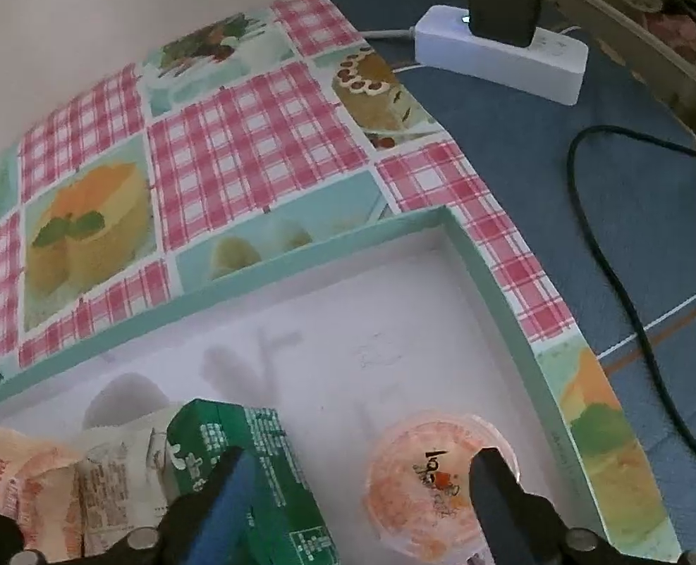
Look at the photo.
[request] Say the depth of the spot at (558,220).
[reply] 20.3 centimetres
[request] Of the two, the green packet located at (266,499) and the spot at (322,39), which is closest to the camera?
[reply] The green packet located at (266,499)
[request] Looking at this photo, what's the depth of the jelly cup located at (421,499)?
[reply] 11.8 centimetres
[request] From where this photo was taken, how far away is the spot at (599,347)?
[reply] 17.0 centimetres
[request] Along the viewing direction, how far away is the spot at (448,284)?
[reply] 19.0 centimetres
[request] The jelly cup located at (421,499) and the spot at (558,220): distance?
[reply] 15.6 centimetres
